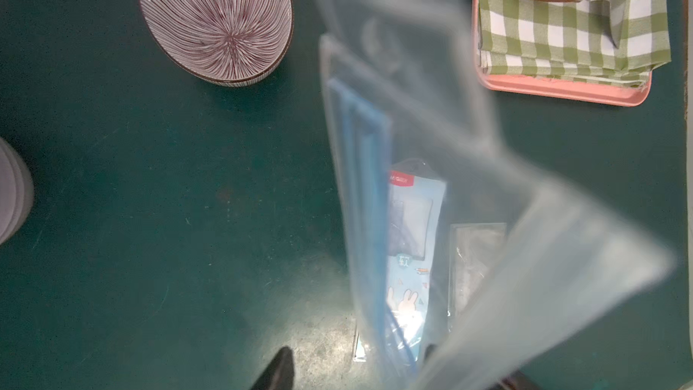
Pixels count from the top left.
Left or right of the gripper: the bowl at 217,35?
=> Left
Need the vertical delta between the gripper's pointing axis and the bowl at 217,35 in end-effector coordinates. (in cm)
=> 12.2 cm up
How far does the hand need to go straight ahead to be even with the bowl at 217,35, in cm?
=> 20.9 cm
